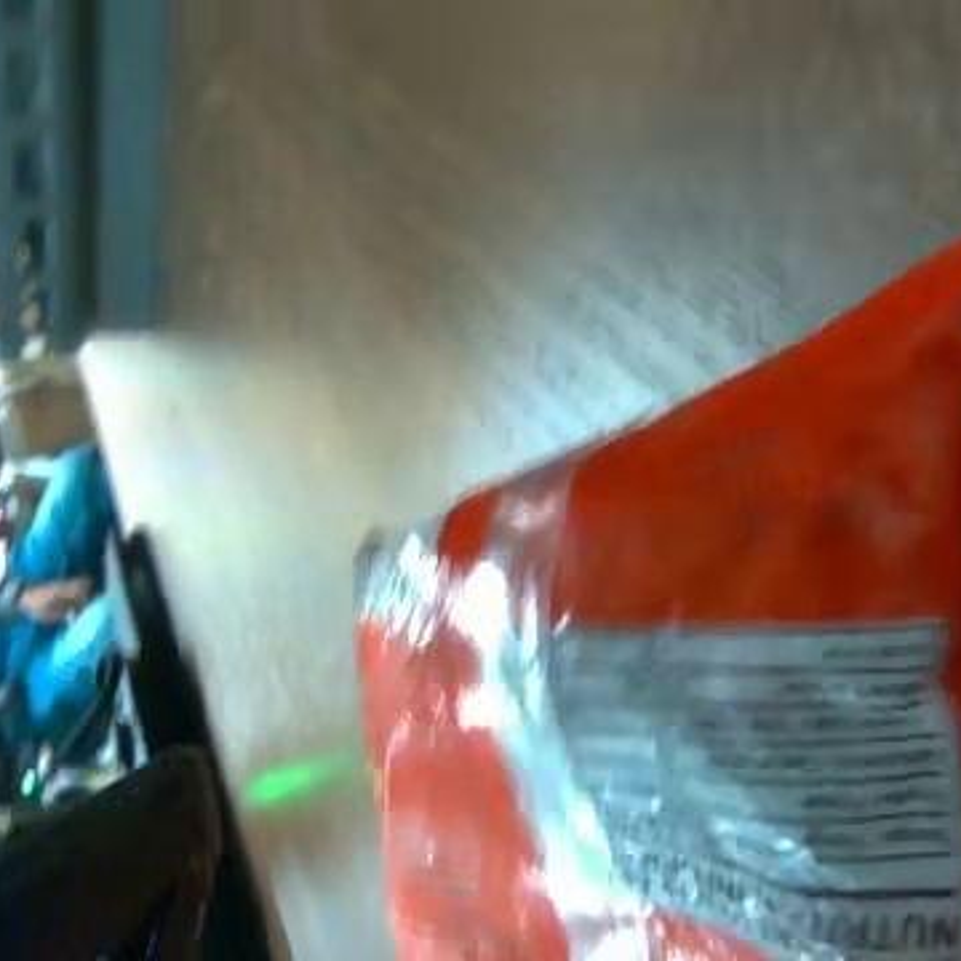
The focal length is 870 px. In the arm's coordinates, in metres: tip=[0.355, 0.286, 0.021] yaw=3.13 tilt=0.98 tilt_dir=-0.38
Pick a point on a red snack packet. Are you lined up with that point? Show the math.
Red snack packet: at (676, 668)
Going straight down, the gripper lands at: (767, 724)
Error right in the picture ≈ 0.019 m (measured in the arm's xy plane; from this camera angle, the point appears left of the landing spot)
Error up in the picture ≈ 0.020 m
Picture right, in the arm's axes = (cos(yaw), sin(yaw)) = (cos(3.13), sin(3.13)) = (-1.000, 0.012)
Picture up, in the arm's axes = (-sin(yaw), cos(yaw)) = (-0.012, -1.000)
Move = error right × picture right + error up × picture up = 0.019 × (-1.000, 0.012) + 0.020 × (-0.012, -1.000) = (-0.019, -0.020) m
Target = tip + move = (0.355, 0.286) + (-0.019, -0.020) = (0.336, 0.266) m
Length of the move = √((-0.019)² + (-0.020)²) = 0.028 m
Lined up (within 0.02 m)? 0.028 ≥ 0.02, so no
